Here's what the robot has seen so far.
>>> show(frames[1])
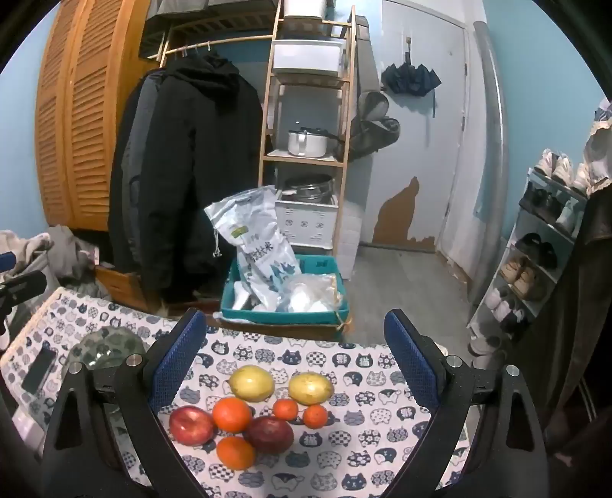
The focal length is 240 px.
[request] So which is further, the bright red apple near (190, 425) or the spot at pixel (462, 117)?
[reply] The more distant is the spot at pixel (462, 117).
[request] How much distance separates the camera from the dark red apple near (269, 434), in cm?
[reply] Looks like 27.2 cm.
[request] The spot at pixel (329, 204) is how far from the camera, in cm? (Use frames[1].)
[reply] About 87.3 cm.
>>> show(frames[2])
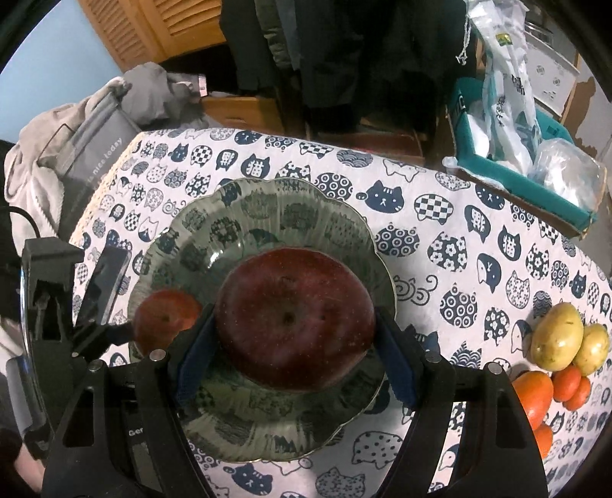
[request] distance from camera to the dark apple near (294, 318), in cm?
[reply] 8.3 cm from the camera.
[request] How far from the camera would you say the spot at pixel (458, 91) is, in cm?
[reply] 28.6 cm, roughly.
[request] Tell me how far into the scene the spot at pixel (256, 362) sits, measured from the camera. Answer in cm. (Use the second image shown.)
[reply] Approximately 8.3 cm.
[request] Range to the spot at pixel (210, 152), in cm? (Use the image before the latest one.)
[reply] Maybe 62.3 cm.
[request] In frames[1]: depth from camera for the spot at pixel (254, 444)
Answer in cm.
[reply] Roughly 26.1 cm.
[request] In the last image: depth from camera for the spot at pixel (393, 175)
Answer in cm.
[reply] 22.4 cm.
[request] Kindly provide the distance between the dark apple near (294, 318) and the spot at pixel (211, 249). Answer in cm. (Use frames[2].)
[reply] I'd say 20.3 cm.
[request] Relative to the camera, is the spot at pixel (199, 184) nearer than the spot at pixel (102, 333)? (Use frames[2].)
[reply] No.
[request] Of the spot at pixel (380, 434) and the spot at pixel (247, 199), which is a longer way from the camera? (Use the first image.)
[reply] the spot at pixel (247, 199)
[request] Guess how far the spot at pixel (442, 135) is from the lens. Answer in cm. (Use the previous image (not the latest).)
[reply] That's 130.7 cm.
